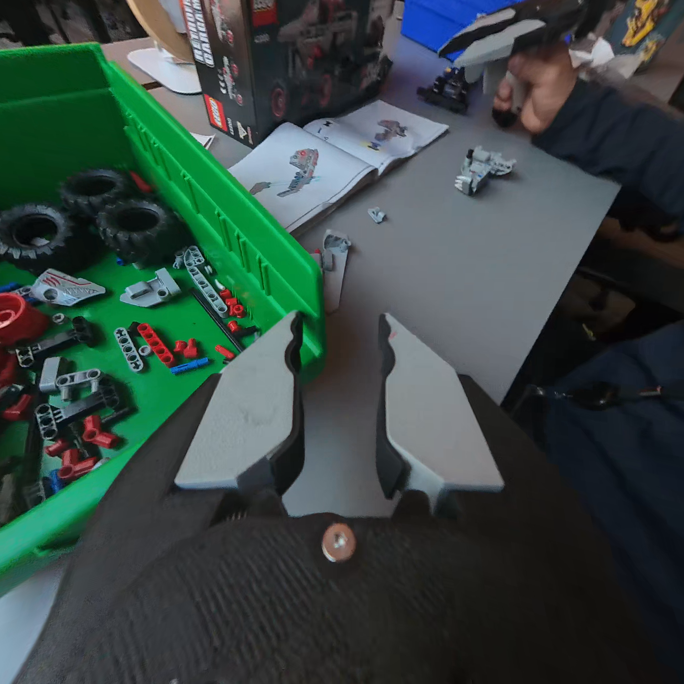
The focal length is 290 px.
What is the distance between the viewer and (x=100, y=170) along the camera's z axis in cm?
24.4

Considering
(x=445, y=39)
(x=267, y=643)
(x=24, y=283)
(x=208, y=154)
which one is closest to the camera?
(x=267, y=643)

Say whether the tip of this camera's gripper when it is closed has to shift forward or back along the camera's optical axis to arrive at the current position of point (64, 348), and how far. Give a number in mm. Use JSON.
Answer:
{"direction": "forward", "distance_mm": 43}

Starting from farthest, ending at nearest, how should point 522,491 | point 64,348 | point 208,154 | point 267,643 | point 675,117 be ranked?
point 675,117 > point 64,348 > point 208,154 > point 522,491 > point 267,643

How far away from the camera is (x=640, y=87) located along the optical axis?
1.959 ft

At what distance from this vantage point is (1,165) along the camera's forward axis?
0.22m

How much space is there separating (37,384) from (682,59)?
1.53 metres

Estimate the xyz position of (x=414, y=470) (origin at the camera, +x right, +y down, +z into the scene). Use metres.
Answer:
(0.017, 0.030, 0.066)

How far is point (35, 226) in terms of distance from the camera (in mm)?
221

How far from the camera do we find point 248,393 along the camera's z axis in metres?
0.09

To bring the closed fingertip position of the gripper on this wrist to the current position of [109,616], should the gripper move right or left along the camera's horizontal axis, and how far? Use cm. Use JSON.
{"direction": "left", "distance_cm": 3.4}

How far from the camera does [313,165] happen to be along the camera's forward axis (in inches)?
12.58

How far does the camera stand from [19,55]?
19.7 cm

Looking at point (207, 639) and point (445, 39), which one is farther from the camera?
point (445, 39)

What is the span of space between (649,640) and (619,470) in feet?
0.36

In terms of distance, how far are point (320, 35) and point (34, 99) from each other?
0.922 feet

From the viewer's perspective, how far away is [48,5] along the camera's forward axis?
1.87 meters

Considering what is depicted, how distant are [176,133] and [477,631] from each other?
23.8 cm

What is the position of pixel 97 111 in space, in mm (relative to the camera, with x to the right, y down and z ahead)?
(-201, -189, 235)

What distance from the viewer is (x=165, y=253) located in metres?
0.23

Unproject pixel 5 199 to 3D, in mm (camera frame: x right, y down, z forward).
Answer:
(-277, -117, 236)

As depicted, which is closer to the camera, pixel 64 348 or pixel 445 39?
pixel 64 348

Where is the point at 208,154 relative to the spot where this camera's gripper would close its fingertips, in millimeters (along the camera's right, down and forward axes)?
(-73, -88, 6)

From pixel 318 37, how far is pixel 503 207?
28.2 cm

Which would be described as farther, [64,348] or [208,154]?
[64,348]

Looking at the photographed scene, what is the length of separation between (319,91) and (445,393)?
437mm

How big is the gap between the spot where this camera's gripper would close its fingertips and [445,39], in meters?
0.76
